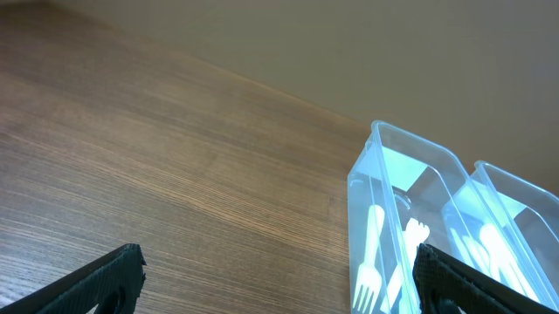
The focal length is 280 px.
Relative to the camera, point x=242, y=223 sits at a depth of 0.308 m.
The depth of point x=474, y=37 is 0.496 m.
Seen from the camera, of point x=360, y=200 and point x=290, y=126 the further one is point x=290, y=126.
Point x=285, y=137 appears at a camera distance of 0.477 m.
Straight-line distance, point x=167, y=149 to point x=242, y=223: 0.140 m.
The depth of point x=167, y=149 is 0.358 m.
